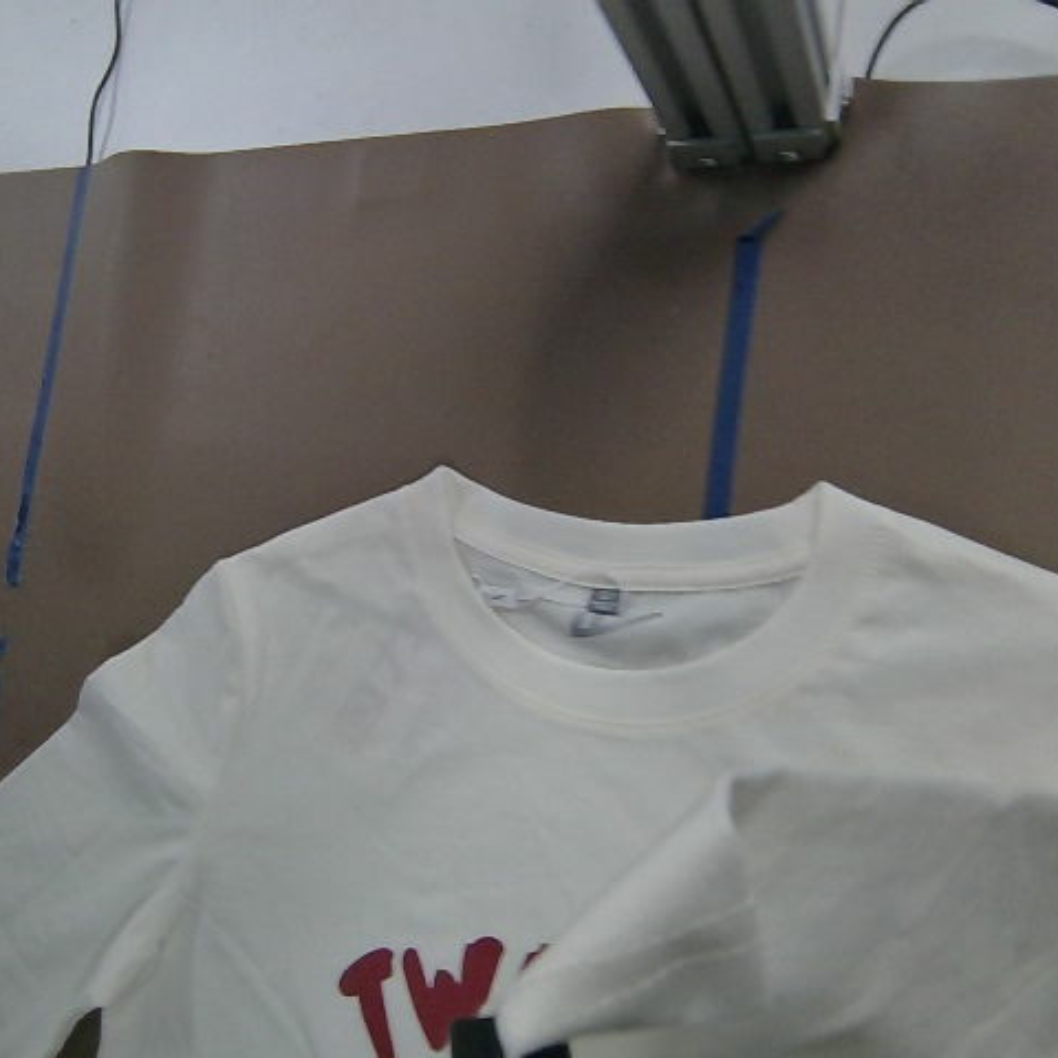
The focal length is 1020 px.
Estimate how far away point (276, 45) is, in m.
0.66
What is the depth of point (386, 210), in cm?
49.9
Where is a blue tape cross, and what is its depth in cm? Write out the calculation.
Pixel: (750, 243)
Edge pixels: (709, 517), (760, 222)
Size in pixels = sqrt((760 - 709)^2 + (517 - 222)^2) = 299 px
Real size ≈ 12.2 cm
Distance = focal length * real size / size in pixels = 1020 * 12.2 / 299 = 41.6 cm
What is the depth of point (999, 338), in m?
0.37
